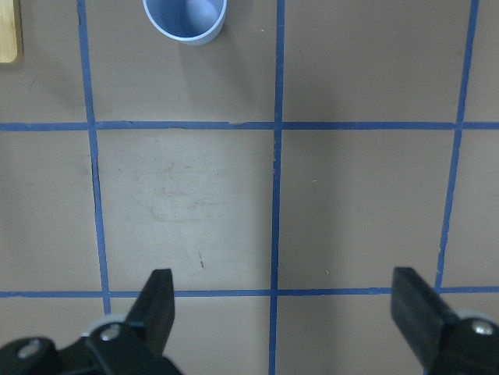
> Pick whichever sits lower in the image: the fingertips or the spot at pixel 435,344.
The spot at pixel 435,344.
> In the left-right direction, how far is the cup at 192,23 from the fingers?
Left 95 millimeters.
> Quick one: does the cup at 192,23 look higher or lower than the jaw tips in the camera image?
Higher.
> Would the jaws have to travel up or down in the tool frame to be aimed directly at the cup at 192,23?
Up.
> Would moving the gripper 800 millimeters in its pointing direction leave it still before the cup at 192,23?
No.
